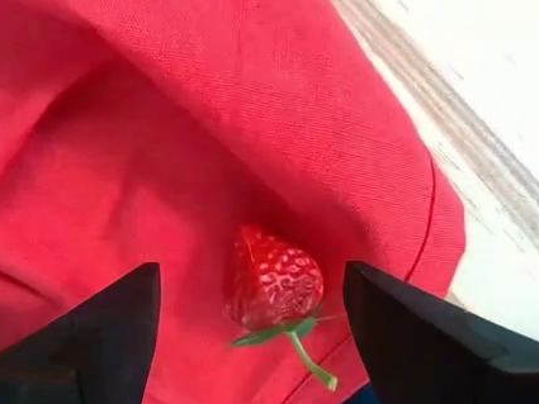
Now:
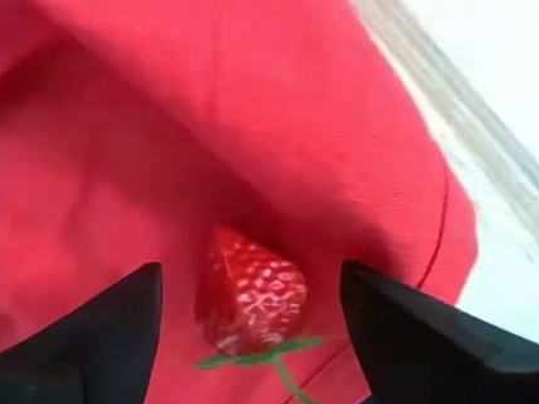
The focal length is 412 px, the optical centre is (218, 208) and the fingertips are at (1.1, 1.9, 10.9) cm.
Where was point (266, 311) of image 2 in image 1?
[284, 290]
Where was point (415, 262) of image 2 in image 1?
[406, 251]
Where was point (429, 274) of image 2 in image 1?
[418, 262]
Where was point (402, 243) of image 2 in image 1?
[394, 235]
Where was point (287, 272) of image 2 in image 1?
[302, 258]
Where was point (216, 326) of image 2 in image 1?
[241, 302]
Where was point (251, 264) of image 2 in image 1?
[271, 251]
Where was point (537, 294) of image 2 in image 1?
[529, 283]
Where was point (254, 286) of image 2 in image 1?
[274, 269]
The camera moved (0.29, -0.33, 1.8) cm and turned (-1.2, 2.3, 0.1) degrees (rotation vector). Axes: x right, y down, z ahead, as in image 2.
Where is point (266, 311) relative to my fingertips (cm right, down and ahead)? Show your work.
Same point in image 1: (284, 290)
Lens distortion: small
Without the rotation = (284, 290) rotated by (1.2, -2.3, -0.1) degrees = (267, 281)
Shift in y = 281 - 311 = -30 px
Pixels from centre = 281 - 208 = 73 px
Depth = (focal length · move down - pixels from centre · move ahead) / shift = (412 · (-0.33) - 73 · 1.8) / (-30) = (-135.96 - 131.4) / (-30) = -267.36 / (-30) = 8.9 cm
Right of the camera = (x - centre x) · depth / focal length = (266 - 218) · 8.9 / 412 = 1.0 cm
Down from the camera = (y - centre y) · depth / focal length = (311 - 208) · 8.9 / 412 = 2.2 cm
From the fingertips = (right, down, depth) - fingertips = (1.0, 2.2, 8.9) - (1.1, 1.9, 10.9) = (-0.1, 0.3, -2.0) cm
Between the fingers? yes
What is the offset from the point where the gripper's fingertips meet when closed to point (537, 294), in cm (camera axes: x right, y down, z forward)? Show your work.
Same point in image 1: (529, 283)
Lens distortion: small
Without the rotation = (529, 283) rotated by (1.2, -2.3, -0.1) degrees = (503, 272)
Shift in x = 503 - 537 = -34 px
Pixels from centre = 503 - 218 = 285 px
Depth = (focal length · move right - pixels from centre · move ahead) / shift = (412 · 0.29 - 285 · 1.8) / (-34) = (119.48 - 513) / (-34) = -393.52 / (-34) = 11.6 cm
Right of the camera = (x - centre x) · depth / focal length = (537 - 218) · 11.6 / 412 = 9.0 cm
Down from the camera = (y - centre y) · depth / focal length = (294 - 208) · 11.6 / 412 = 2.4 cm
From the fingertips = (right, down, depth) - fingertips = (9.0, 2.4, 11.6) - (1.1, 1.9, 10.9) = (7.9, 0.5, 0.7) cm
Between the fingers? no
